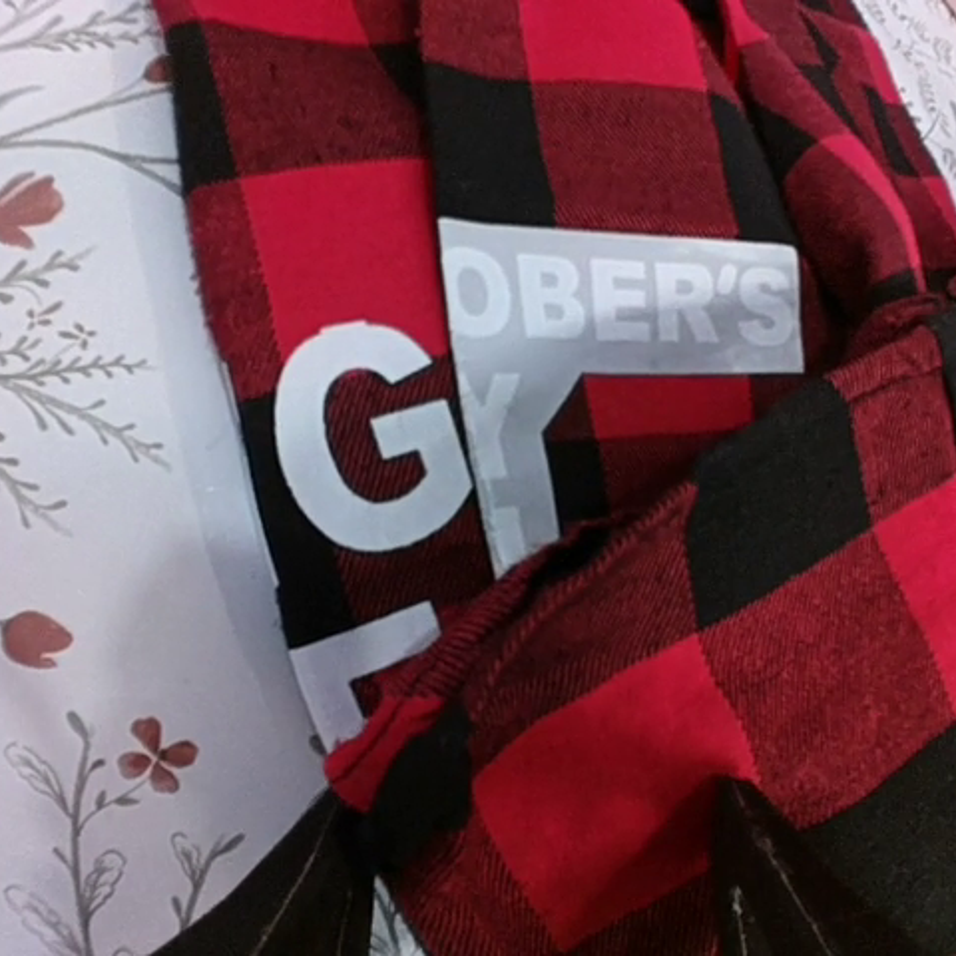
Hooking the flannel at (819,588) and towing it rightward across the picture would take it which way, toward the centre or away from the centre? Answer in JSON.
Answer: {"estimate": "away from the centre"}
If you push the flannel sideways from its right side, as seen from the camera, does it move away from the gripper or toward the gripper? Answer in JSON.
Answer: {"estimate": "toward the gripper"}
